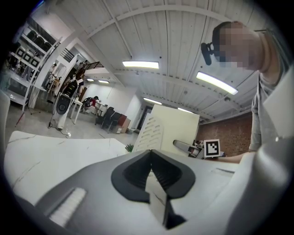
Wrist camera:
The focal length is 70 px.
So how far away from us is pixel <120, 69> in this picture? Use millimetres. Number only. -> 2721
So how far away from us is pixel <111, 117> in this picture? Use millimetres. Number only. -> 3236
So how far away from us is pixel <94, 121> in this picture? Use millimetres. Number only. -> 2977
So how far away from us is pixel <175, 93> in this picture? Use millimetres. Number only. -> 3048
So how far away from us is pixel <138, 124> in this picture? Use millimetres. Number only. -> 5227
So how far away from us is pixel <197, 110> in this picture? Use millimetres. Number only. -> 3632
